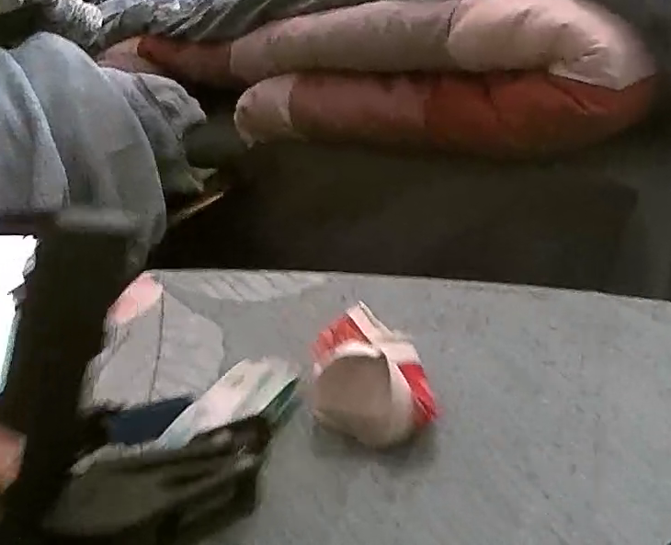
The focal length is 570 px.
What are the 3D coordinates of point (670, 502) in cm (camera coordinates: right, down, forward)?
(13.4, 9.0, 18.5)

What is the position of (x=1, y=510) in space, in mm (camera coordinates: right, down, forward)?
(-87, 51, 115)

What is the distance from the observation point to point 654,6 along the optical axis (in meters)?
0.384

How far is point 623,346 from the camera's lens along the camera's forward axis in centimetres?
27.3

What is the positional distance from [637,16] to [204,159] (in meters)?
0.616

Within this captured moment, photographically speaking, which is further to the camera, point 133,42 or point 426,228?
point 133,42

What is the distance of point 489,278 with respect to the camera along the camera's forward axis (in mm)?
566

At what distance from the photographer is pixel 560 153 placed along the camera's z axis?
0.479 m

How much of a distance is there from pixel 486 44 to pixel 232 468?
0.435 m

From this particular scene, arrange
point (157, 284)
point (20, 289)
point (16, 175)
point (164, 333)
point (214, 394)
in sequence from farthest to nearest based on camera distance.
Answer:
point (16, 175) → point (157, 284) → point (164, 333) → point (214, 394) → point (20, 289)

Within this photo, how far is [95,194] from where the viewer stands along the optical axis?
2.079ft

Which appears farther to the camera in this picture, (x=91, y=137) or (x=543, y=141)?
(x=91, y=137)

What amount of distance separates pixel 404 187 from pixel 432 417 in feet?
1.333

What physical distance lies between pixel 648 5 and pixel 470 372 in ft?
1.167

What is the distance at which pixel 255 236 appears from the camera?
866 millimetres

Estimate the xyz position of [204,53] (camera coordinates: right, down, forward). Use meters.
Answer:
(-0.225, -0.361, 0.862)

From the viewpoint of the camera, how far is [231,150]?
2.663 ft

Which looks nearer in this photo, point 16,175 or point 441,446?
point 441,446

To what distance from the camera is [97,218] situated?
0.144m

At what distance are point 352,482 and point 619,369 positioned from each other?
0.147 meters

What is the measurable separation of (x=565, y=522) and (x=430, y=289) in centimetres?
18.5

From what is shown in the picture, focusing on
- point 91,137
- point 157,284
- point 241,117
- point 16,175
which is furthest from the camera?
point 241,117

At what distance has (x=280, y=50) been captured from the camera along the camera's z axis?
27.63 inches
